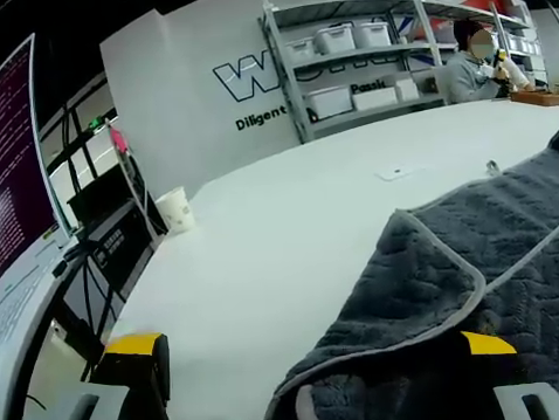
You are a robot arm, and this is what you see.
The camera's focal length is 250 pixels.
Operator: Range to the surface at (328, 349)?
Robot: 4.5 in.
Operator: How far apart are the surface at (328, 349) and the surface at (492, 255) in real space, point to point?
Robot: 6.1 in.
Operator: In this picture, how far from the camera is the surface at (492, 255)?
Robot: 5.6 in.
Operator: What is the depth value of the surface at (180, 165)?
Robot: 95.0 in.
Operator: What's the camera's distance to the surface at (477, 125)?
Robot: 19.5 in.
